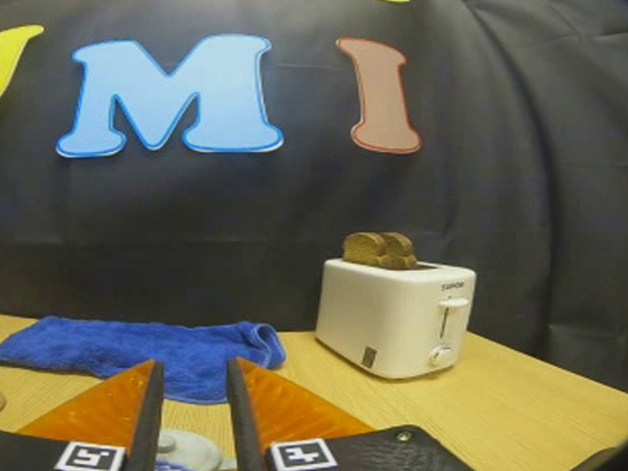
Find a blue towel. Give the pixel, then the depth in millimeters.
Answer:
[134, 346], 420 millimeters

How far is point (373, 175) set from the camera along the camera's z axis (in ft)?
2.093

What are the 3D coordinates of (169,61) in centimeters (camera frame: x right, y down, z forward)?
(-21.1, -34.1, 54.4)

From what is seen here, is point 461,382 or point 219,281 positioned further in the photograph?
point 219,281

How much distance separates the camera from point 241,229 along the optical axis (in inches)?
23.08

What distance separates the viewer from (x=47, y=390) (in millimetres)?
282

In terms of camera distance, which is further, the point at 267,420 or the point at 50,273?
the point at 50,273

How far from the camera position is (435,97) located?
2.192 ft

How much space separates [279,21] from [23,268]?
696 millimetres

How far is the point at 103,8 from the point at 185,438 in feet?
2.554

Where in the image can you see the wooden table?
(522, 405)

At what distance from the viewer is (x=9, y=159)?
478 millimetres

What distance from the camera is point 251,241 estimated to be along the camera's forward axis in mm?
593

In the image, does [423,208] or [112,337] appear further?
[423,208]

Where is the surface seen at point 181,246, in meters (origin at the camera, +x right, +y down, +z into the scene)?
(-0.207, 0.018, 0.566)

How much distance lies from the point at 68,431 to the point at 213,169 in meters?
0.535

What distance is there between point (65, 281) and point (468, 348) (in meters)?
0.678

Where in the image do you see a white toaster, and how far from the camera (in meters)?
(394, 314), 0.394 meters

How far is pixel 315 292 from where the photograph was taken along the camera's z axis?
631 mm

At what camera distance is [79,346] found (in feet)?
1.236
